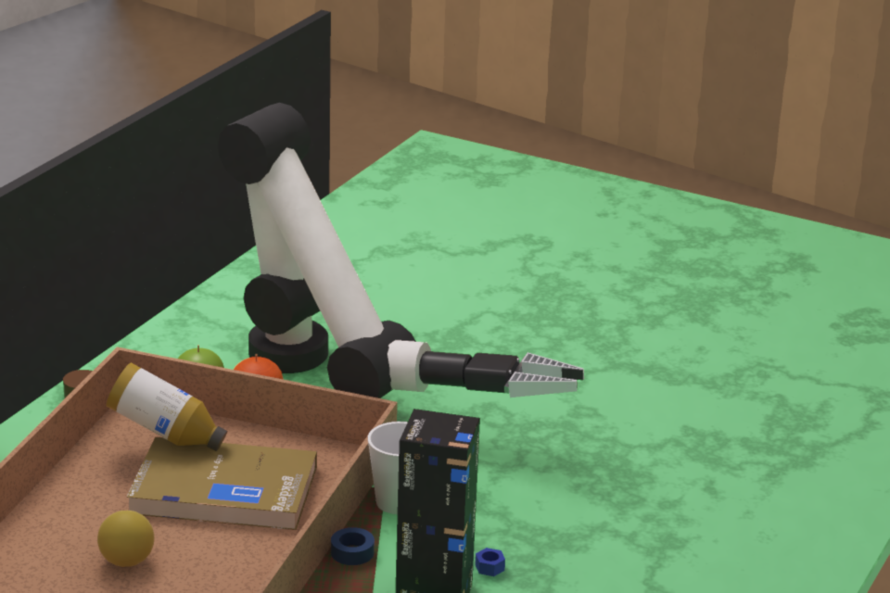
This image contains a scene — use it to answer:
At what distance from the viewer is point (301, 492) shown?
99.29 inches

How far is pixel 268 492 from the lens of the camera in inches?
99.20

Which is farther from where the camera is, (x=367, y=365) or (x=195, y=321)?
(x=195, y=321)

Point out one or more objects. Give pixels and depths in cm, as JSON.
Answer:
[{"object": "bottle", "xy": [163, 409], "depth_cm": 256.9}]

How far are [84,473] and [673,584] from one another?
2.488ft

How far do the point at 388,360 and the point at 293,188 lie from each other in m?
0.269

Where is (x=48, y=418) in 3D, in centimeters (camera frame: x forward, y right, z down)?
(257.0, -50.0, 15.4)

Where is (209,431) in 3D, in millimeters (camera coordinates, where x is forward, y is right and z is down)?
(2584, -299, 171)

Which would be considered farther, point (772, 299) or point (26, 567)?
point (772, 299)

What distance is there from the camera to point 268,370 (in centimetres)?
272.4

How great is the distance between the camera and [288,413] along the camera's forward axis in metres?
2.689

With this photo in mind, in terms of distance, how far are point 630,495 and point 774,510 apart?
0.182 metres

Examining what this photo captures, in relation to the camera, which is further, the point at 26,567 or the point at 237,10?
the point at 237,10

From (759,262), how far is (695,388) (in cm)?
43.0

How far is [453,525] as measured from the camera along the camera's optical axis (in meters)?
2.287

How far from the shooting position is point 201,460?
2.579 meters

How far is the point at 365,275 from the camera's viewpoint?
10.231ft

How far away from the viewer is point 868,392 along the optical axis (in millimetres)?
2849
